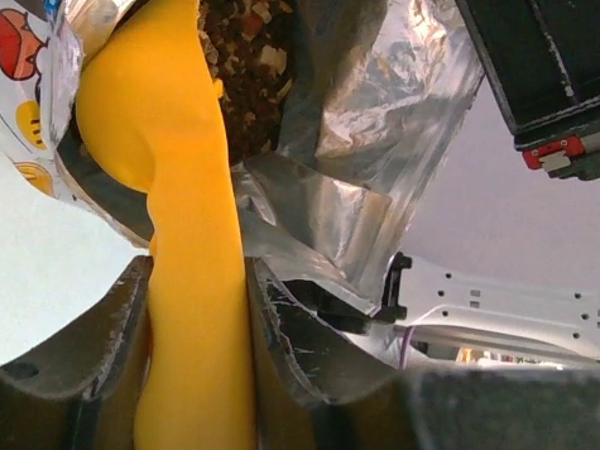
the camera and point (591, 101) more than 17 centimetres apart? Return a boolean.
true
What is the distance between the camera and point (282, 416) in centimetres? A rough figure will do. Digits only.
7
Measure point (504, 228) to point (282, 416), straight line. [centimetres] A rough figure will do. Digits only.
79
Is point (54, 124) less than 30 centimetres from the camera? Return a boolean.
true
Where along the depth axis is point (504, 228), counting from the camera in centimetres? A rough figure will do. Digits only.
81
Give me the depth of point (97, 18). [centimetres] A rough figure will do. Digits only.
14
What distance is there between point (54, 124) and point (591, 101) in centimetres? A rough figure will do. Digits only.
19
Which one is closer to the lens, point (311, 388) or point (308, 269), in this image?
point (311, 388)
